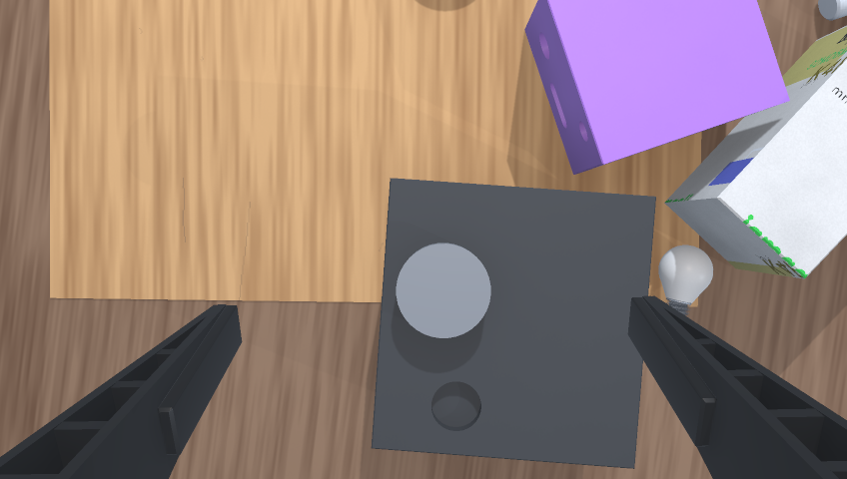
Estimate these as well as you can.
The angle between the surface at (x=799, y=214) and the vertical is 90 degrees.
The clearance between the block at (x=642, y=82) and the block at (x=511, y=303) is 1.3 cm.
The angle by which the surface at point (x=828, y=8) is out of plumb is 0 degrees.
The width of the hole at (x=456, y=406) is 1.9 cm.
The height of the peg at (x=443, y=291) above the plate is 1.1 cm.
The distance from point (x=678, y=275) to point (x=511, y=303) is 9.9 cm.
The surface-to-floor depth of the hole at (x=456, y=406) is 0.5 cm.
